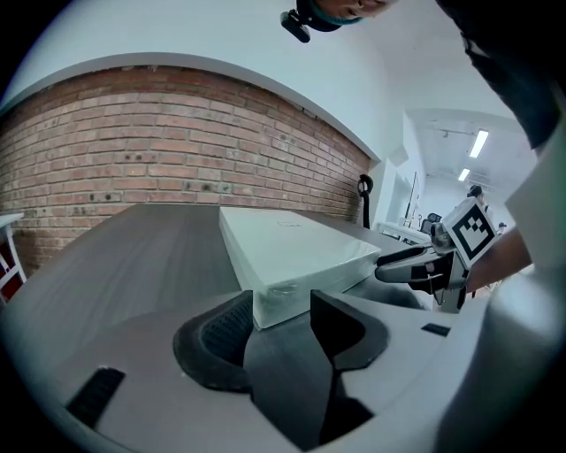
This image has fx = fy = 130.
Q: Estimate the distance from the camera to pixel 302,248.
A: It's roughly 0.159 m from the lens.
Q: does pixel 206,226 sit closer to the lens than pixel 283,312 does
A: nope
Q: i need the depth for pixel 233,120
A: It's about 0.553 m away.
Q: Does pixel 193,215 or pixel 407,201 sit farther from the camera?
A: Pixel 407,201 is further away.
Q: How far from the camera would you say pixel 339,241 is?
A: 0.201 m.
Q: how far is pixel 302,248 from pixel 407,201 in real life
A: Somewhere around 3.345 m.
